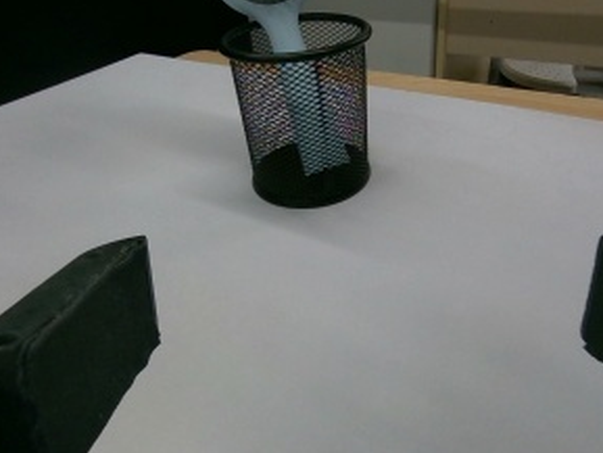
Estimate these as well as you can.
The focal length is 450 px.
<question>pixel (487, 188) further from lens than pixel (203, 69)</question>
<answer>No.</answer>
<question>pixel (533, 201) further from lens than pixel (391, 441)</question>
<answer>Yes.</answer>
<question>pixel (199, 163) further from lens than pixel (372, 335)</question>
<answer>Yes.</answer>
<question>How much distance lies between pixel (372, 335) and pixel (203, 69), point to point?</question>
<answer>44.7 centimetres.</answer>
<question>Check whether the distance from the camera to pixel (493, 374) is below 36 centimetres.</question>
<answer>Yes.</answer>
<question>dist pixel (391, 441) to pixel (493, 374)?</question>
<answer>5.2 centimetres.</answer>
